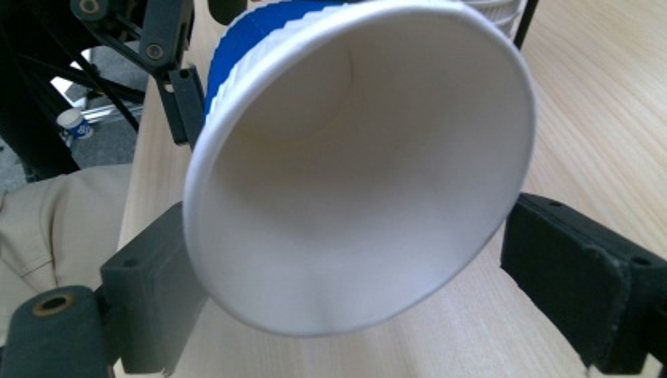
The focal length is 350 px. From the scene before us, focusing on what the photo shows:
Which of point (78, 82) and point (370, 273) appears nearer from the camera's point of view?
point (370, 273)

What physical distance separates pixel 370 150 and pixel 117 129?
140.9cm

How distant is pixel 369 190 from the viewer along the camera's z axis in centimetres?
11.0

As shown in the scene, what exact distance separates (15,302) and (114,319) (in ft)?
1.054

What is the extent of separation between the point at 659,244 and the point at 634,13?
23.7 cm

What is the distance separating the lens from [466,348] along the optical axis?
0.167 meters

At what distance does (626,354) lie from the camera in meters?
0.065

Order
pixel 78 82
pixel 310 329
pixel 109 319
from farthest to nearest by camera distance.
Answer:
pixel 78 82 > pixel 310 329 > pixel 109 319

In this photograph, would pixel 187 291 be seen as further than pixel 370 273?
No

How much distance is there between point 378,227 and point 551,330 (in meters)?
0.124

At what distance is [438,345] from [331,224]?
10.4 centimetres

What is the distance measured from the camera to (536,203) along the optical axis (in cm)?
8.5

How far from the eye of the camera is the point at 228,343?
0.178 metres

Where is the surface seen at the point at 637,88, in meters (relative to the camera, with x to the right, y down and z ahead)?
(0.223, -0.074, 0.254)

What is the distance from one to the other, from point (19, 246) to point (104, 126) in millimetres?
1157

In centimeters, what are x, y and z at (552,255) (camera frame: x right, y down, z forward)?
(4.9, 1.5, 7.7)

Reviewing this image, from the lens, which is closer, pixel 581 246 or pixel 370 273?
pixel 581 246

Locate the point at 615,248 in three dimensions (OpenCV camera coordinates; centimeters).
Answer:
(5.3, 1.1, 6.6)

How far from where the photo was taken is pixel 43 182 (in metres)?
0.346

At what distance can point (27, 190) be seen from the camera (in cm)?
33.5

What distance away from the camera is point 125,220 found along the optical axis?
0.231m

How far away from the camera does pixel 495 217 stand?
91 millimetres

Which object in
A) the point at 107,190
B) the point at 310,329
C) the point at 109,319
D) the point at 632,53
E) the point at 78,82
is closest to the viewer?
the point at 109,319
